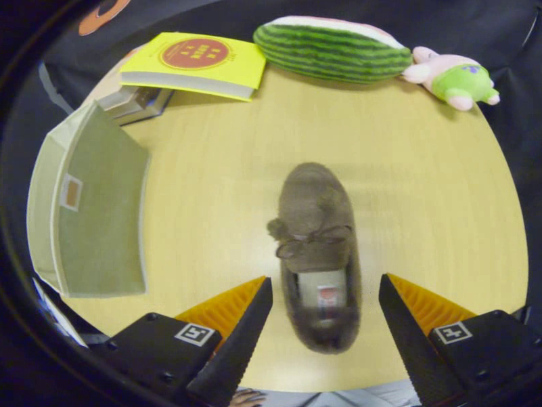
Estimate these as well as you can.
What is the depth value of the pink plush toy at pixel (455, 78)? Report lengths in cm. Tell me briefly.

It's roughly 19.0 cm from the lens.

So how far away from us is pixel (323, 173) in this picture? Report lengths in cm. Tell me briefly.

The camera is 23.4 cm from pixel (323, 173).

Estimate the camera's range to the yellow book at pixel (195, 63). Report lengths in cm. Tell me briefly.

Close to 29.1 cm.

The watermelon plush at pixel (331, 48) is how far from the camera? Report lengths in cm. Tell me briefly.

The depth is 24.6 cm.

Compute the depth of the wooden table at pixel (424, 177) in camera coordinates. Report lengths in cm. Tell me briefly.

It's 26.7 cm away.

